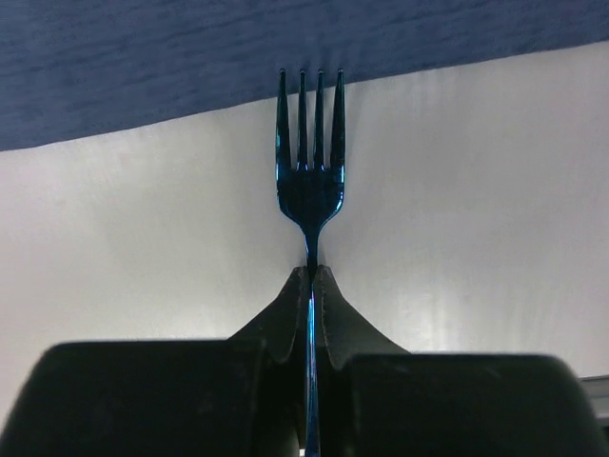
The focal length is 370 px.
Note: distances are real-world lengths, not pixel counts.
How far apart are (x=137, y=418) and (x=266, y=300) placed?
0.13m

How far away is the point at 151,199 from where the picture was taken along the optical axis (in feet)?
0.44

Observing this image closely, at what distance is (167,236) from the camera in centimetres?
14.0

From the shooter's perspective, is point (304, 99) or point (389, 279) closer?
point (304, 99)

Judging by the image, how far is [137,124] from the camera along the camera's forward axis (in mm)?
118

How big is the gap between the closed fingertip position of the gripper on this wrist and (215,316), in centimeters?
4.6

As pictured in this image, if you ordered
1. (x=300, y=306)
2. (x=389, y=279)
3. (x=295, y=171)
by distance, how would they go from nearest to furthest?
(x=300, y=306), (x=295, y=171), (x=389, y=279)

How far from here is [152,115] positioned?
11.7 cm

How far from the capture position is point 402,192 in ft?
0.44

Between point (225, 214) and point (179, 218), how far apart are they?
0.056 feet

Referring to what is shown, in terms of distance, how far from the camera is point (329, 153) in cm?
12.6

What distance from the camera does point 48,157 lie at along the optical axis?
12.5cm

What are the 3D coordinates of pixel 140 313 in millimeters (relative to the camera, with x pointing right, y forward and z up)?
(-72, 158, -36)

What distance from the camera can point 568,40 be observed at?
0.356ft

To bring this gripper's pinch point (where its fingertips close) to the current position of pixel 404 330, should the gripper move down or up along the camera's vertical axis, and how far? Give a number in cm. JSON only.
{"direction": "down", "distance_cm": 2.6}

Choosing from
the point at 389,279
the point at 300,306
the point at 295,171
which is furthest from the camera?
the point at 389,279

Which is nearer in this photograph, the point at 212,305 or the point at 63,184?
the point at 63,184

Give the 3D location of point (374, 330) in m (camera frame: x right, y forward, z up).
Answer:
(0.015, 0.085, -0.023)

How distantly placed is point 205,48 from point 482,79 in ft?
0.28

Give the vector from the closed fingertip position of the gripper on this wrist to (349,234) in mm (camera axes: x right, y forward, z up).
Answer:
(14, -8, 17)

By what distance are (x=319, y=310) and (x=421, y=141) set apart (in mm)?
67

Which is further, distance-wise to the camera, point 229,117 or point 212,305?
point 212,305

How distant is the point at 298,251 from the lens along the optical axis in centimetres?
14.5

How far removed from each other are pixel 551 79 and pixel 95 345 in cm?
13.8

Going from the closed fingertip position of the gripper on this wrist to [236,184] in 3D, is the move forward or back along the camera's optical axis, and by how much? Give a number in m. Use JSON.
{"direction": "back", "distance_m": 0.019}

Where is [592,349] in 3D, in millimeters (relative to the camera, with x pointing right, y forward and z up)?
(134, 174, -57)

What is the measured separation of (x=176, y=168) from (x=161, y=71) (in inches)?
1.24
